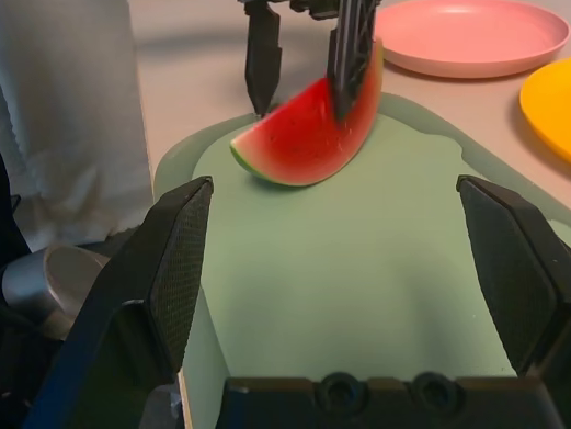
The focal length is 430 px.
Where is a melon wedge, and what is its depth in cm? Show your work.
Pixel: (297, 146)
Edges: (302, 92), (348, 160)
Span in pixels = sqrt((348 - 302)^2 + (160 - 92)^2) = 82 px
Real span: about 5.4 cm
Depth = focal length * real span / span in pixels = 430 * 5.4 / 82 = 28.3 cm
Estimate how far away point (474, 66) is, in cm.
34.5
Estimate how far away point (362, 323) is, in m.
0.19
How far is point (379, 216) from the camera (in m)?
0.24
